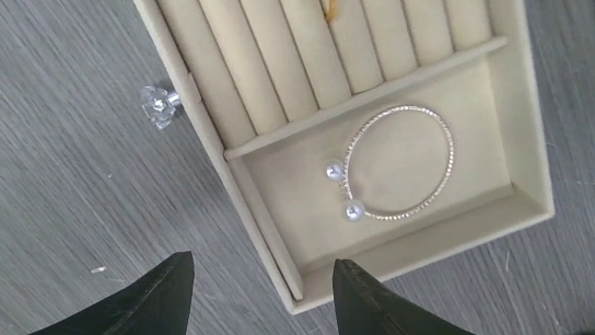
The beige box seen at <481, 89> would linger in the frame longest under a pan in which direction, left or right?
Answer:
right
Suppose the little crystal knob seen at <161, 104> gets flicked horizontally so it leaves the picture as soon as possible. Does it go left or right?
Answer:
left
